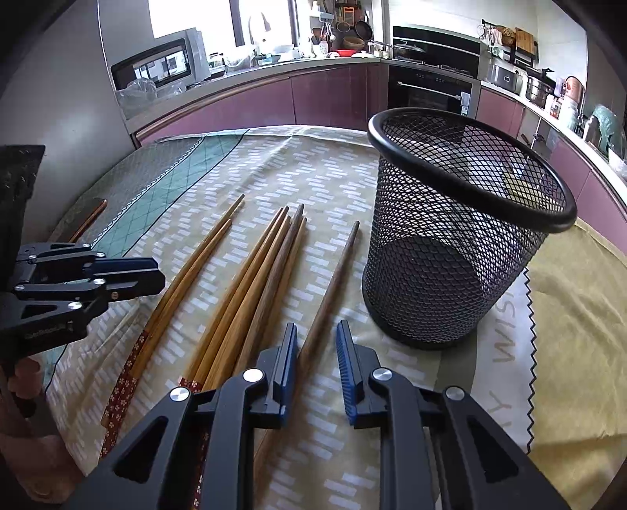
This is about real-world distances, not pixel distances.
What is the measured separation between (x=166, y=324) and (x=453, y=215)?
16.8 cm

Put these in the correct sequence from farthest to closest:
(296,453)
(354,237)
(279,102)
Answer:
1. (279,102)
2. (354,237)
3. (296,453)

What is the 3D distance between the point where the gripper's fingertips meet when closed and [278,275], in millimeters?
46

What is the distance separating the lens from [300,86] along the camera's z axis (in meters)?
0.898

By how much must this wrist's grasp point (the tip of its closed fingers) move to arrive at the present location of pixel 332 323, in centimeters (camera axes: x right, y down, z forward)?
(0.9, -0.8, 0.3)

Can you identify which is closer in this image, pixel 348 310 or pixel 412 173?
pixel 412 173

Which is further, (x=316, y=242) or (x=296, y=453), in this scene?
(x=316, y=242)

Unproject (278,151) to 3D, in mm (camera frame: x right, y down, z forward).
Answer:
(-43, -140, 253)

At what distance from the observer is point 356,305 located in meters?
0.138

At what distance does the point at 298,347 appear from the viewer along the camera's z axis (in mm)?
124

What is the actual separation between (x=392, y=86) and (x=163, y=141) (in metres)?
2.113

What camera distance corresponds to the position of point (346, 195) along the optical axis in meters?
0.203

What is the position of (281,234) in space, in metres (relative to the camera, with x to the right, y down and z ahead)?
(-0.025, -0.027, 0.172)

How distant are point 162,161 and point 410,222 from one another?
0.406 meters

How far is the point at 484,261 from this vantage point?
6.6cm

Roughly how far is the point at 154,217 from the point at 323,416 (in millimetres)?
246

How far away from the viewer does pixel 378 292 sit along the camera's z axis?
119 millimetres

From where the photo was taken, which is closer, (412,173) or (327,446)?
(412,173)

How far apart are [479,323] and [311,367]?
10.5 cm

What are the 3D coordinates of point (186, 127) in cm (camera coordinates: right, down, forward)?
(-37.7, -42.2, 54.0)

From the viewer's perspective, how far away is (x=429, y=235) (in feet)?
0.238

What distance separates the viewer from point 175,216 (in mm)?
209

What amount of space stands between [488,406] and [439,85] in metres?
2.306

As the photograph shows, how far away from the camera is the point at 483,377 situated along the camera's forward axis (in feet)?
0.328

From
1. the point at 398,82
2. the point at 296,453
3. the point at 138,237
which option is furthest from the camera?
the point at 398,82

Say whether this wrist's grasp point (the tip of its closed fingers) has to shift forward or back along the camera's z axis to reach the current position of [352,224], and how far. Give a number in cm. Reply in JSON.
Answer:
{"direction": "forward", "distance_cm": 5.0}

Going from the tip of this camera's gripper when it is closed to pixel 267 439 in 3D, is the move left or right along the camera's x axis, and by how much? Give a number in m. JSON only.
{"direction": "left", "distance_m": 0.024}
